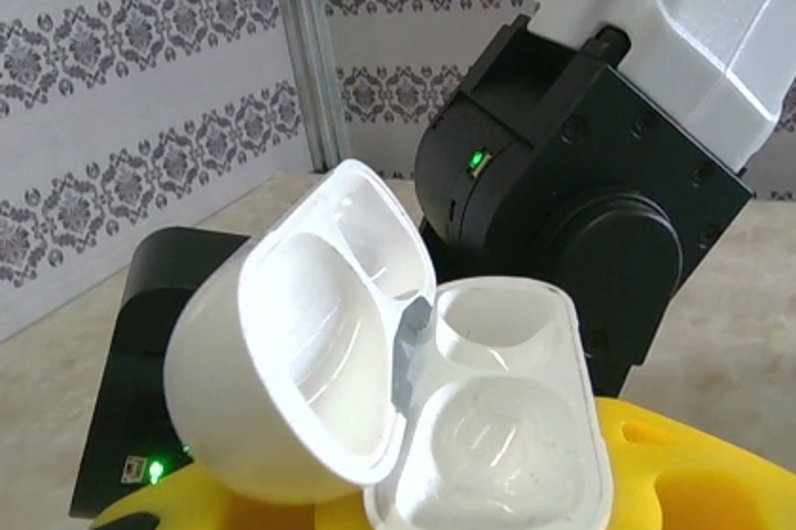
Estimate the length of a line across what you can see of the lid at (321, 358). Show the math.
Physical span ≈ 2.2 cm
Edges: (235, 256), (399, 451)
Span in the image = √((399 - 235)² + (451 - 256)²) = 255 px
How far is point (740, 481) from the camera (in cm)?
6.9
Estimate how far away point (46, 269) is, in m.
0.62
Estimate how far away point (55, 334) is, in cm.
59.1
